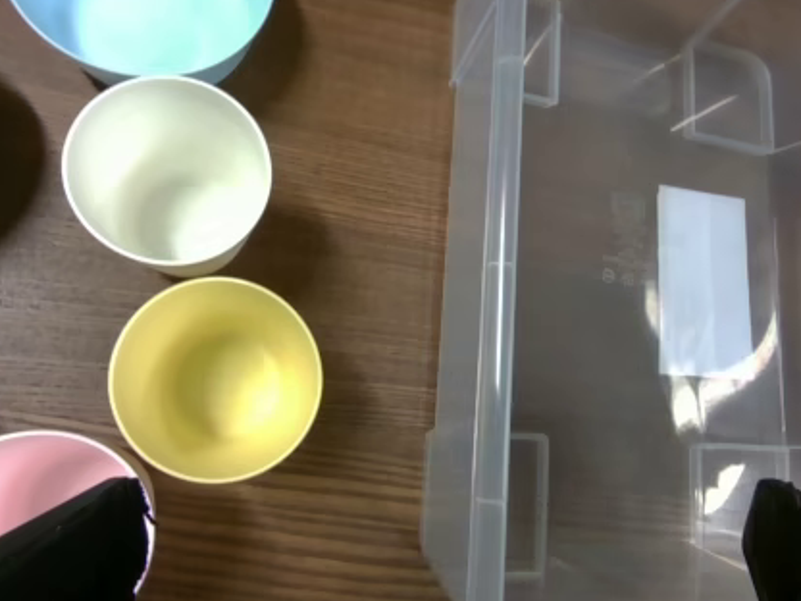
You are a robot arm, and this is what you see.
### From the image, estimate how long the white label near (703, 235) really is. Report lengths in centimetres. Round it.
12 cm.

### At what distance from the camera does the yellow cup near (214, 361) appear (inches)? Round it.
12 in.

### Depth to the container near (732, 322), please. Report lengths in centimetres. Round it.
41 cm.

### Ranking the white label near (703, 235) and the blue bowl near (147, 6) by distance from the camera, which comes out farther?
The white label.

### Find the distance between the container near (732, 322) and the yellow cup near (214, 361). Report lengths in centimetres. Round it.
32 cm.

